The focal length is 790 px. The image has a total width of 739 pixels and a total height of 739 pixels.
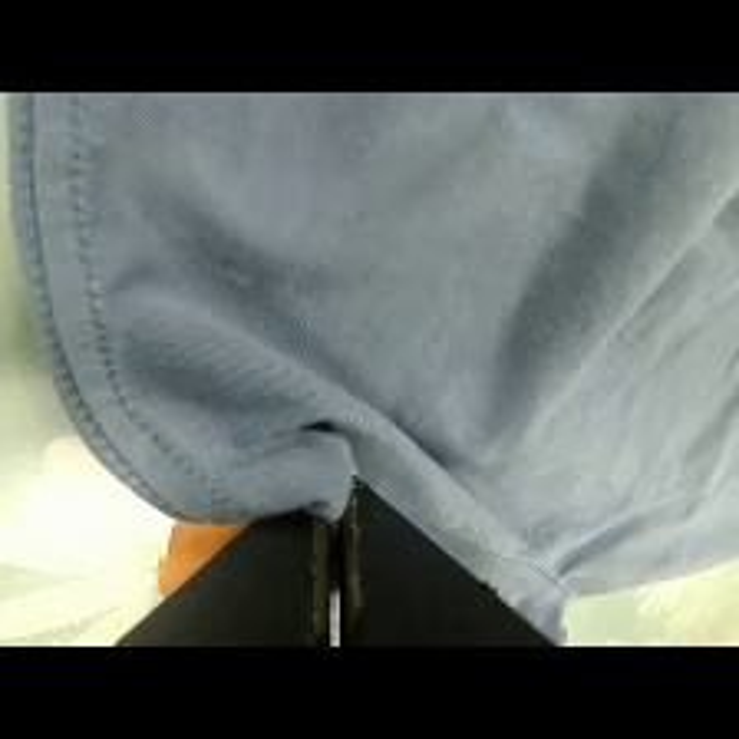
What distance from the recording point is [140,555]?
0.623 ft

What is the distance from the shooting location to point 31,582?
17.5 centimetres

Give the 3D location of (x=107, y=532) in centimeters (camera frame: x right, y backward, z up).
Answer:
(-5.4, -18.2, -3.5)

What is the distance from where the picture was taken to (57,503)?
0.559 feet

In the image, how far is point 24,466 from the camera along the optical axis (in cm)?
16.2

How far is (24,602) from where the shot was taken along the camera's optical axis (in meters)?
0.176

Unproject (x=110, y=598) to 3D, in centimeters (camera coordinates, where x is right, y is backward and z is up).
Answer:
(-5.6, -19.1, -5.2)

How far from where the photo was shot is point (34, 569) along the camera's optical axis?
0.571 feet

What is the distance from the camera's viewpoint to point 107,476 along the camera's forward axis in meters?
0.175

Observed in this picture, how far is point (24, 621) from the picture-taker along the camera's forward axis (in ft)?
0.586

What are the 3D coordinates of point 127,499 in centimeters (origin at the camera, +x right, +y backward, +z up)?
(-5.0, -18.1, -2.7)

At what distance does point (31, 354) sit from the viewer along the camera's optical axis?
15.3 cm
